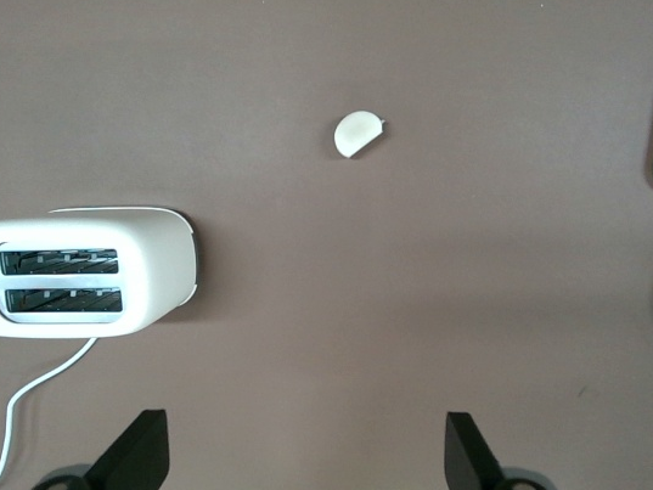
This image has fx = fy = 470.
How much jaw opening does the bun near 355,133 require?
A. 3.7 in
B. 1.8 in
B
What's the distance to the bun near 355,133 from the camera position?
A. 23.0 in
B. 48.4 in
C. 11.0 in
A
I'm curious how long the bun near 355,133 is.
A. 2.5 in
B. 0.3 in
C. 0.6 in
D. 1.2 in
A
